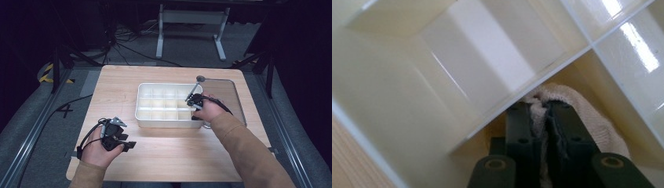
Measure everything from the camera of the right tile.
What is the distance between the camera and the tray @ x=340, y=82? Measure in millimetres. 73mm
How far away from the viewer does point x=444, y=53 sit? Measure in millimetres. 140mm
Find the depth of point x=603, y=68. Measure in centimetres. 12.8cm
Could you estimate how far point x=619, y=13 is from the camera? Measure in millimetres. 128mm
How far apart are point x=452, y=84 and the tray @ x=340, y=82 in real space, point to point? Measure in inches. 2.7in
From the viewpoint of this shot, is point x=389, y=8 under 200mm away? Yes
